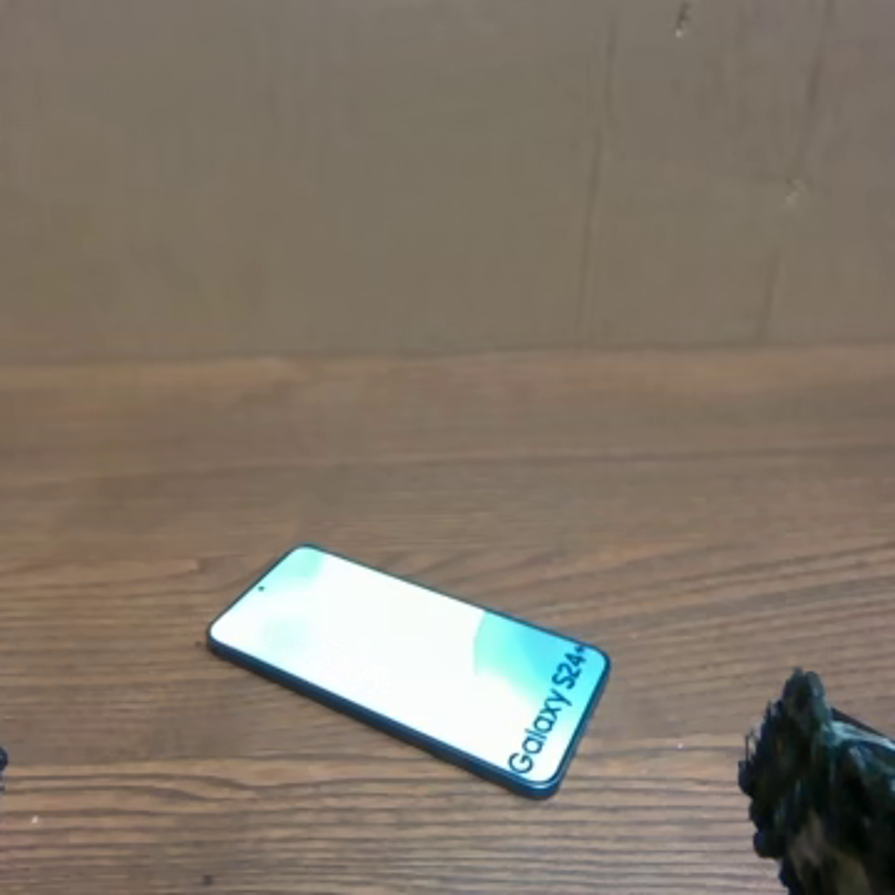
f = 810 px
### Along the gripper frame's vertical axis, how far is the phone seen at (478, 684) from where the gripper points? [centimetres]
down by 15.0 cm

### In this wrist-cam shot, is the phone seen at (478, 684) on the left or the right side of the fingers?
right

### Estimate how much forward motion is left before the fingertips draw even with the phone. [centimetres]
17.3 cm

